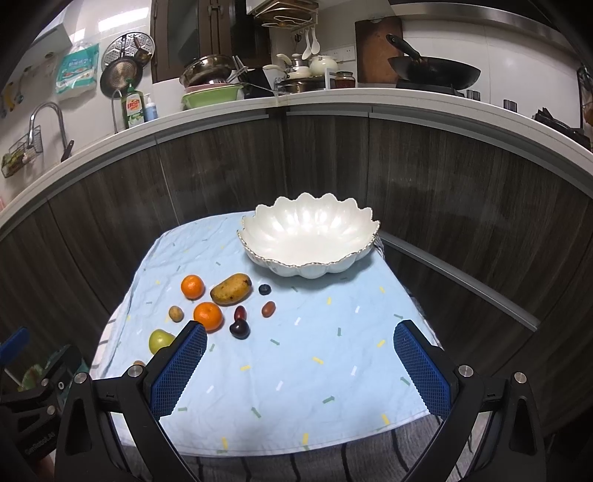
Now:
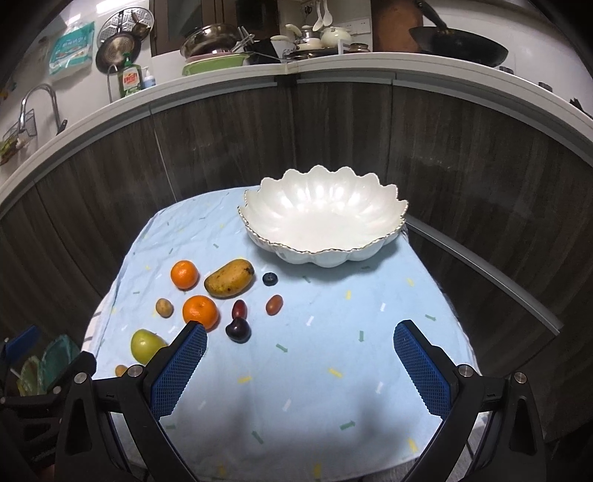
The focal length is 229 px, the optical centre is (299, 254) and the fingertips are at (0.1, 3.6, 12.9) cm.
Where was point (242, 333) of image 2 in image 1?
[242, 331]
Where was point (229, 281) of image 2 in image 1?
[231, 291]
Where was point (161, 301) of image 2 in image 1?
[173, 308]
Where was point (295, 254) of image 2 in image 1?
[284, 268]
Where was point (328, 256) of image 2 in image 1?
[311, 268]
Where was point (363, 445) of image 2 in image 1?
[343, 418]
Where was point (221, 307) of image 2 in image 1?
[224, 312]
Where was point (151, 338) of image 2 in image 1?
[167, 336]
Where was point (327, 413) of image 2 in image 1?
[312, 391]
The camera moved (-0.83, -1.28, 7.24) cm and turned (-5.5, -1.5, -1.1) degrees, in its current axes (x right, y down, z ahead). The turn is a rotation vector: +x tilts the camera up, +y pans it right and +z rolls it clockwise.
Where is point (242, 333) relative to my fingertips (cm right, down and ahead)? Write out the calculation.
Match in image 1: (242, 331)
Lens distortion: small
Without the rotation = (242, 331) rotated by (5.5, 1.5, 1.1) degrees = (249, 306)
Disparity in y = 306 − 333 = -27 px
Pixels from centre = 306 − 254 = 52 px
Depth = (focal length × move down − pixels from centre × move ahead) ÷ disparity = (229 × (-1.28) − 52 × 7.24) ÷ (-27) = (-293.12 − 376.48) ÷ (-27) = -669.6 ÷ (-27) = 24.8 cm
Right of the camera ≈ -6.7 cm
Down from the camera ≈ 9.1 cm
From the fingertips = (right, down, depth) − fingertips = (-6.7, 9.1, 24.8) − (0.1, 3.6, 12.9) = (-6.8, 5.5, 11.9) cm
Is that point where the fingertips would close? no
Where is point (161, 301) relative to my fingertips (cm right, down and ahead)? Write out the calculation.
Match in image 1: (173, 308)
Lens distortion: too large to triangulate
Depth by eye ≈ 27.9 cm
Right of the camera ≈ -19.9 cm
Down from the camera ≈ 6.8 cm
From the fingertips = (right, down, depth) − fingertips = (-19.9, 6.8, 27.9) − (0.1, 3.6, 12.9) = (-20.0, 3.2, 15.0) cm
Is that point where the fingertips would close? no
